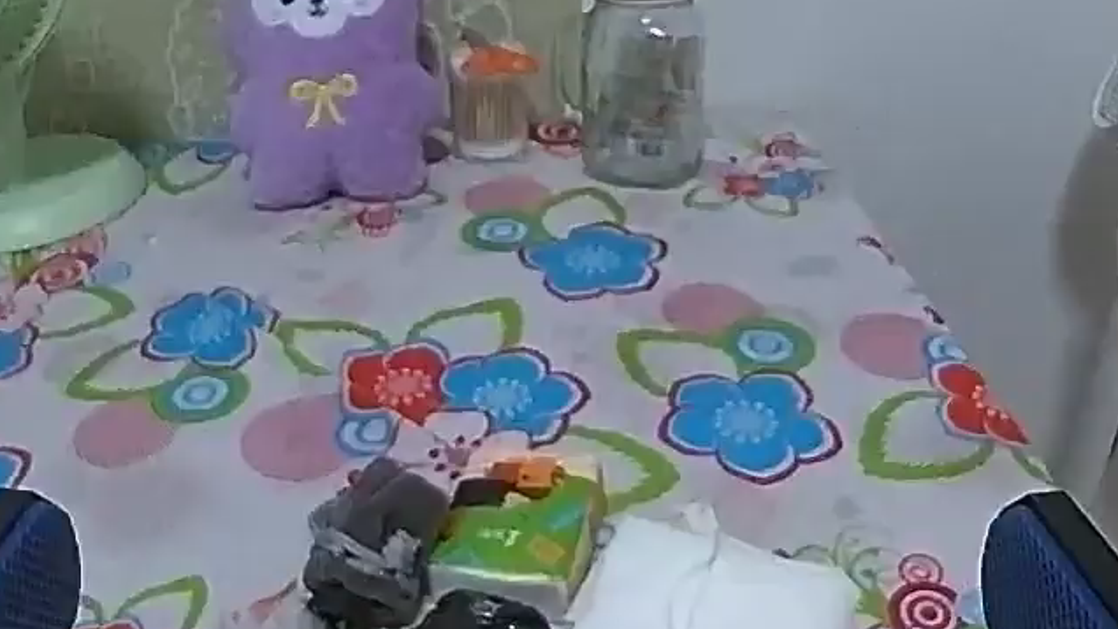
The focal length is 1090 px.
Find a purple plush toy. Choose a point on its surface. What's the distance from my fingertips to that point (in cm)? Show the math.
Where the fingertips would meet: at (539, 489), depth ~ 12.9 cm
Purple plush toy: at (333, 60), depth ~ 68.7 cm
Forward = object depth - fingertip depth = 68.7 - 12.9 = 55.8 cm
Right of the fingertips ~ -12.8 cm
Down from the fingertips ~ -12.0 cm
Distance = sqrt(forward**2 + right**2 + down**2) = sqrt(55.8**2 + (-12.8)**2 + (-12.0)**2) = 58.5 cm
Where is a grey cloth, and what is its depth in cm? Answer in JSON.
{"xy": [370, 540], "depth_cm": 35.5}
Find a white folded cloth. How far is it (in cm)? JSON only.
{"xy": [718, 615], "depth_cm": 33.2}
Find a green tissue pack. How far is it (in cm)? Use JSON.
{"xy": [521, 531], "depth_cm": 37.6}
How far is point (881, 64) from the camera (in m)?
0.838
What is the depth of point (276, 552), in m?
0.403
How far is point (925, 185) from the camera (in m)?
0.882
